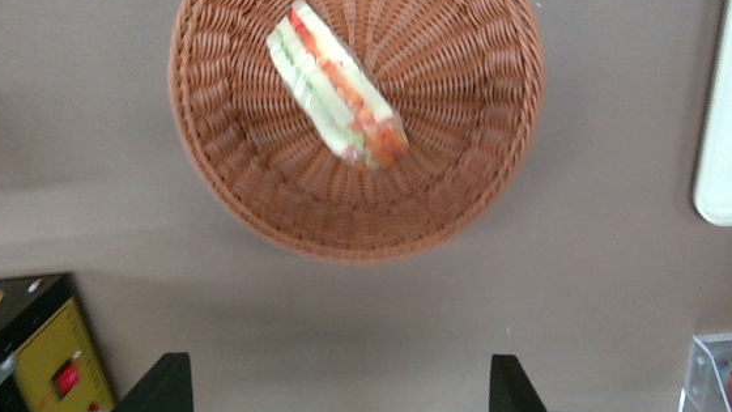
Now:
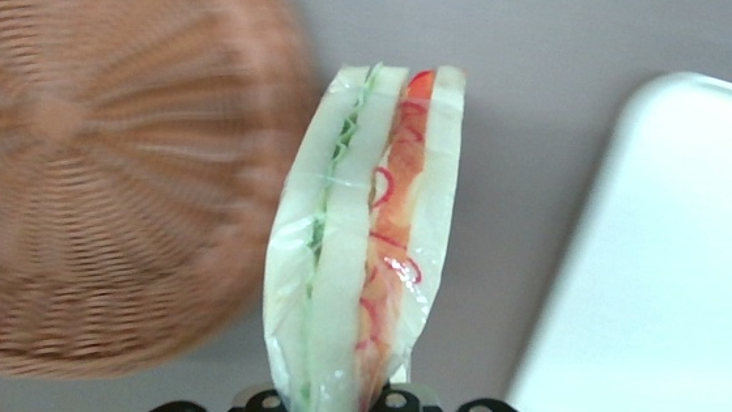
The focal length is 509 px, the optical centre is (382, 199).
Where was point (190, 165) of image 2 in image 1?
[448, 93]
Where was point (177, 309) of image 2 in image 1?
[468, 188]
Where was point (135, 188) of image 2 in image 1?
[415, 121]
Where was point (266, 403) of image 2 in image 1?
on the gripper
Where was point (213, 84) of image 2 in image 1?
[455, 34]
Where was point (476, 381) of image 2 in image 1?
[667, 192]
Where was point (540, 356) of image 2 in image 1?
[710, 159]
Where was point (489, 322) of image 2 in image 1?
[667, 145]
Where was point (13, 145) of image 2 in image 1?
hidden
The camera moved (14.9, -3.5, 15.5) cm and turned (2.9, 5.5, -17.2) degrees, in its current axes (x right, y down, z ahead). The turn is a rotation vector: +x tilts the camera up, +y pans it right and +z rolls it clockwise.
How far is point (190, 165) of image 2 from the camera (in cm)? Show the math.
In image 1: (448, 93)
Lens distortion: small
With the camera's turn undone = (448, 93) rotated by (-2.9, -5.5, 17.2) degrees = (423, 137)
Parallax in x = 423 - 190 = 233 px
Pixels from centre = 423 - 382 = 41 px
Depth = (focal length * move right - pixels from centre * move ahead) / parallax = (509 * 14.9 - 41 * 15.5) / 233 = (7584.1 - 635.5) / 233 = 6948.6 / 233 = 29.8 cm
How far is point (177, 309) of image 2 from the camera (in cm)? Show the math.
In image 1: (468, 188)
Lens distortion: small
With the camera's turn undone = (468, 188) rotated by (-2.9, -5.5, 17.2) degrees = (415, 232)
Parallax in x = 415 - 177 = 238 px
Pixels from centre = 415 - 382 = 33 px
Depth = (focal length * move right - pixels from centre * move ahead) / parallax = (509 * 14.9 - 33 * 15.5) / 238 = (7584.1 - 511.5) / 238 = 7072.6 / 238 = 29.7 cm
